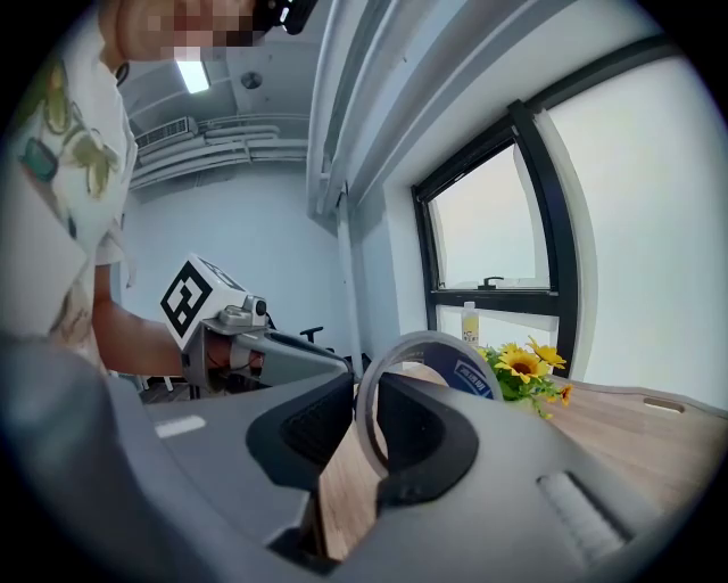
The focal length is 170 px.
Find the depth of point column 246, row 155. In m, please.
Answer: 1.505 m.
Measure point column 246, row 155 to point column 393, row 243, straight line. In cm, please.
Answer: 210.9 cm.
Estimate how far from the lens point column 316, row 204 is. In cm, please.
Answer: 184.2 cm.
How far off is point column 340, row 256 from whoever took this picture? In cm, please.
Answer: 194.3 cm.
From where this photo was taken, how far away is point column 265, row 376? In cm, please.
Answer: 11.7 cm.
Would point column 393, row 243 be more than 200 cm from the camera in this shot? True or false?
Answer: False.
